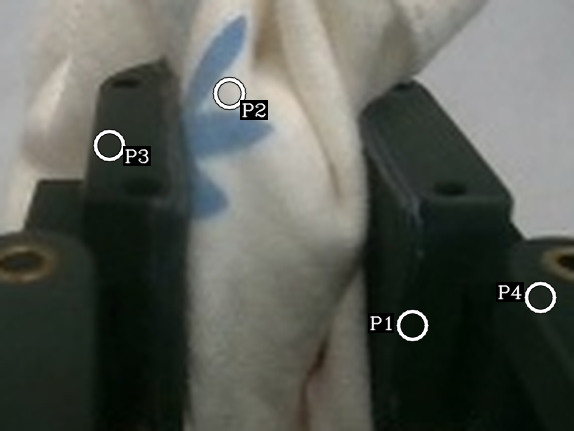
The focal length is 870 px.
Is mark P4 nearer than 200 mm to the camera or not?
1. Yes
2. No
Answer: 1
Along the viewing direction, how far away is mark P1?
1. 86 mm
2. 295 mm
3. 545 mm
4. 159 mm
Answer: 1
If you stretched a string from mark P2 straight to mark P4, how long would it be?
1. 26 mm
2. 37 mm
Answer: 2
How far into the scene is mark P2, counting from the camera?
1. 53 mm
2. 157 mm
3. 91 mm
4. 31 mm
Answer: 3
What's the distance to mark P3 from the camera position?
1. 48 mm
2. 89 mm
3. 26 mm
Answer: 2
